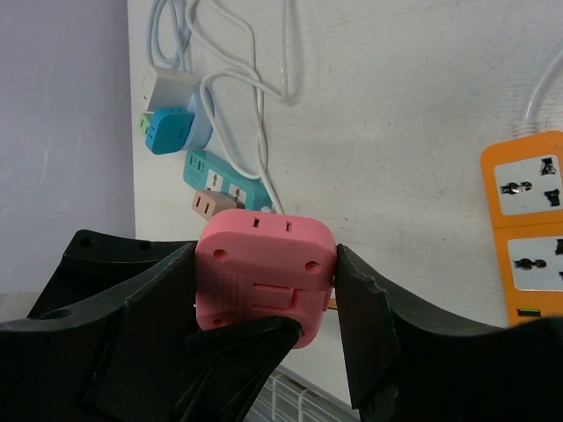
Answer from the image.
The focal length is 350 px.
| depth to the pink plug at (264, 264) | 0.14m |
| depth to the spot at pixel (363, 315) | 0.10m |
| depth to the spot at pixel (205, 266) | 0.14m |
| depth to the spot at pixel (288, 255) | 0.13m |
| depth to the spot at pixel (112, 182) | 0.73m |
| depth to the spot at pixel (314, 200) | 0.38m |
